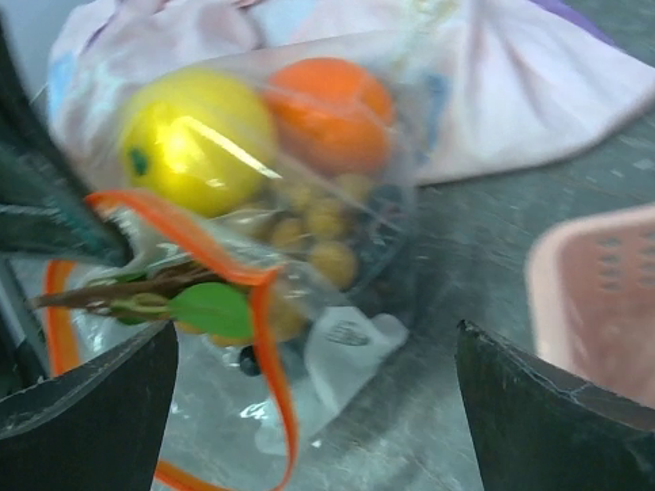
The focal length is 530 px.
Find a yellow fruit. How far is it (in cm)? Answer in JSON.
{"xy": [194, 140], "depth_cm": 24.6}
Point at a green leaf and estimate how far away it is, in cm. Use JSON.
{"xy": [208, 308], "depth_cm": 22.4}
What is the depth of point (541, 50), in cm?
29.6
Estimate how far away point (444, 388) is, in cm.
28.0
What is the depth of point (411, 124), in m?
0.322
